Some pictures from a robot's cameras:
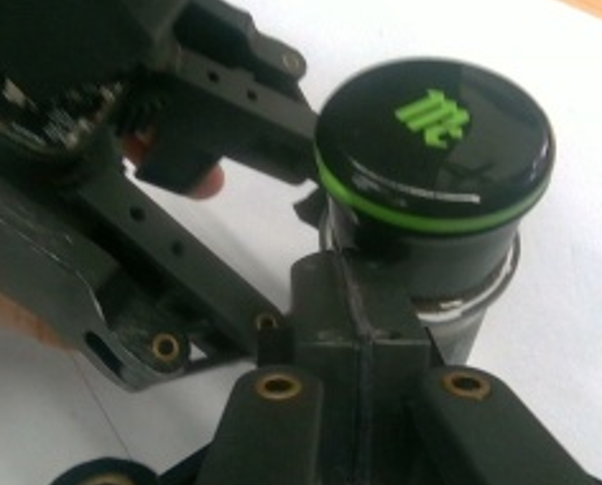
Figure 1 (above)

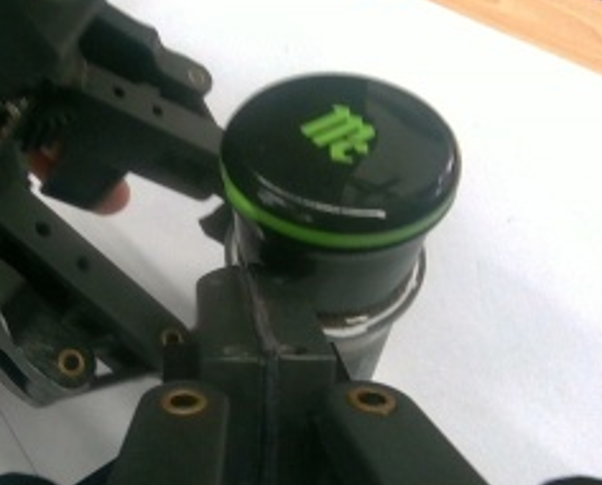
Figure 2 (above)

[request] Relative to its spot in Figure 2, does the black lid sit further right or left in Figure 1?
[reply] right
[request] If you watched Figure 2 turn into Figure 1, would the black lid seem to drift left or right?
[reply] right
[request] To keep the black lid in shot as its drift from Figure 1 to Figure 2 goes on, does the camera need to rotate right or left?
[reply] left
